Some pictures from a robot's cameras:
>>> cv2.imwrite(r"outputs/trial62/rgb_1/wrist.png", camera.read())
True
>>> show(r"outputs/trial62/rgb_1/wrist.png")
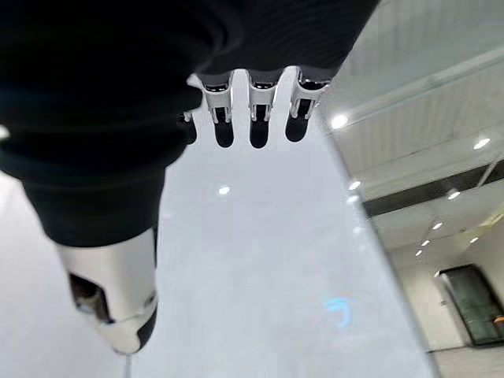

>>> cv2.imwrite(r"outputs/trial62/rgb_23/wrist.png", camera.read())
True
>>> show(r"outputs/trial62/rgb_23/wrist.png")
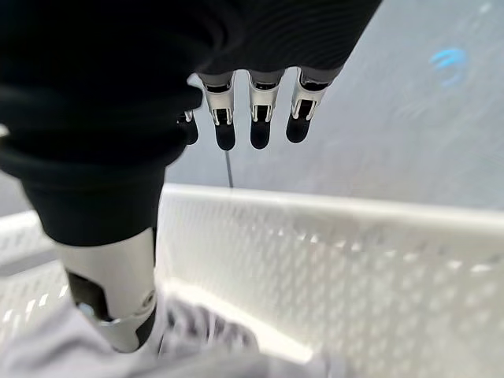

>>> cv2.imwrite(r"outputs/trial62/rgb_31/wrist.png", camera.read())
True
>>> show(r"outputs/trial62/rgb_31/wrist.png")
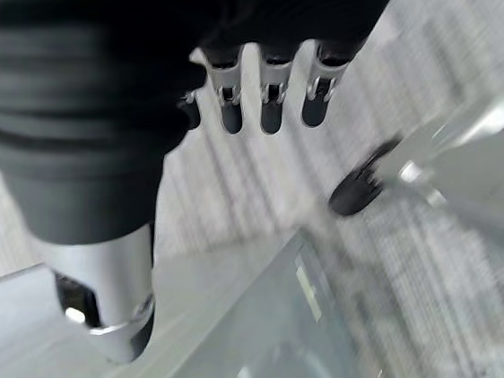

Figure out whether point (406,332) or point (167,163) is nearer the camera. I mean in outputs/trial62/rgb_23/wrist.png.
Going with point (167,163).
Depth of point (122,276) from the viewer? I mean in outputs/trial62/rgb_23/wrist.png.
About 71 mm.
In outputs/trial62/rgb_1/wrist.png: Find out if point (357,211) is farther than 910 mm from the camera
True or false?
false
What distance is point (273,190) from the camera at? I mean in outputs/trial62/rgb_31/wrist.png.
Its depth is about 629 mm.
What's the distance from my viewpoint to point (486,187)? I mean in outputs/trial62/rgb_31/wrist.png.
It's about 187 mm away.
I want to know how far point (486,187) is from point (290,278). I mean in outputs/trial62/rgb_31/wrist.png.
Approximately 323 mm.
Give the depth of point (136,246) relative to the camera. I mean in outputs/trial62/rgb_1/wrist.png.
I'd estimate 74 mm.
